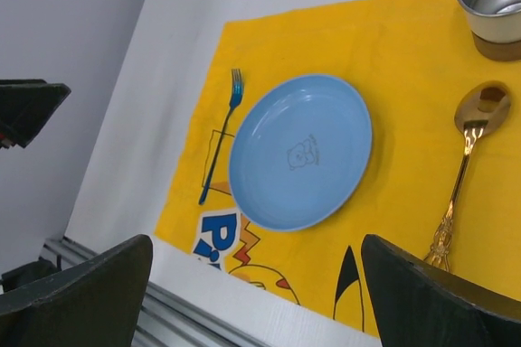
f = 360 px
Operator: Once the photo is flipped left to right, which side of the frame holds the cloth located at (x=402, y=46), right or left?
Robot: left
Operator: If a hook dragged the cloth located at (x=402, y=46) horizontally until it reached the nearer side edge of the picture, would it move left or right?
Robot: right
